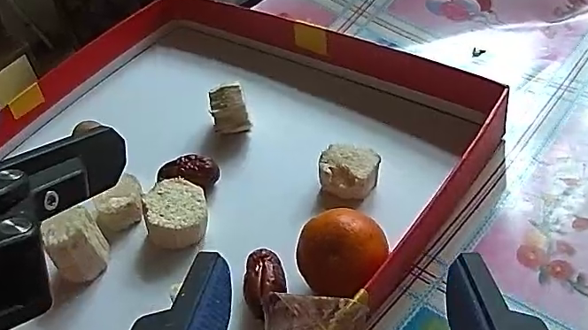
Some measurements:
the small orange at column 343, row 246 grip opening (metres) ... 0.031
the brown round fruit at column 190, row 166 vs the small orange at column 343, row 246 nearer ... small orange
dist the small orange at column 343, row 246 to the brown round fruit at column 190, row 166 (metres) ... 0.096
